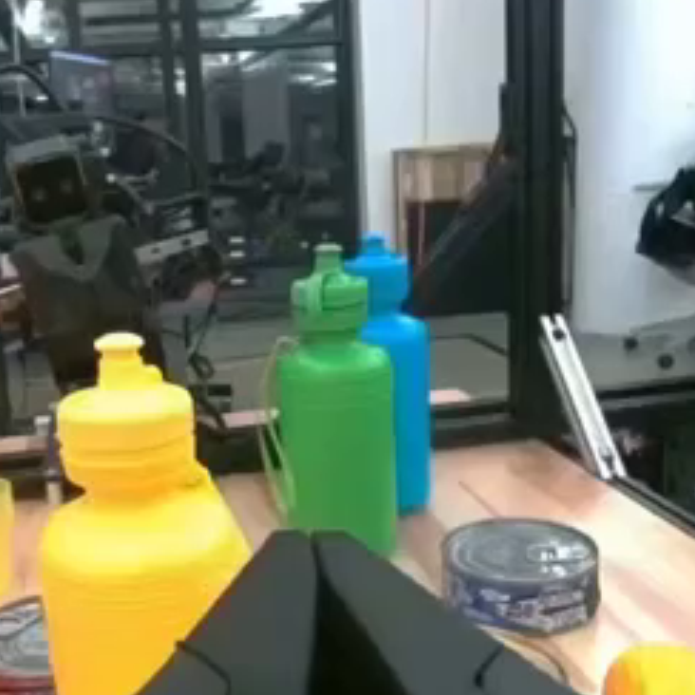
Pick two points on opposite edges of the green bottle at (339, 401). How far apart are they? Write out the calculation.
True span ≈ 6.7 cm
Opposite edges: (277, 401), (391, 401)
Span in pixels = 391 − 277 = 114 px
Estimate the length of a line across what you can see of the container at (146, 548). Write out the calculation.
True span ≈ 6.8 cm
Opposite edges: (42, 548), (234, 523)
Span in pixels = √((234 − 42)² + (548 − 523)²) = 194 px
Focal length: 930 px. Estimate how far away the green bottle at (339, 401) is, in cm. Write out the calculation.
Depth = focal length × true span / span in pixels = 930 × 6.7 / 114 = 54.7 cm
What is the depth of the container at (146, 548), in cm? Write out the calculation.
Depth = focal length × true span / span in pixels = 930 × 6.8 / 194 = 32.6 cm
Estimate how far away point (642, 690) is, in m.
0.367
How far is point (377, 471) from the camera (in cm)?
55.6
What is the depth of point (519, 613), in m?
0.493
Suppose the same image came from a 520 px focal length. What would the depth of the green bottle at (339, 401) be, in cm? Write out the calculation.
Depth = focal length × true span / span in pixels = 520 × 6.7 / 114 = 30.6 cm
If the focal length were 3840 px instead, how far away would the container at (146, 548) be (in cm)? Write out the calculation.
Depth = focal length × true span / span in pixels = 3840 × 6.8 / 194 = 134.6 cm
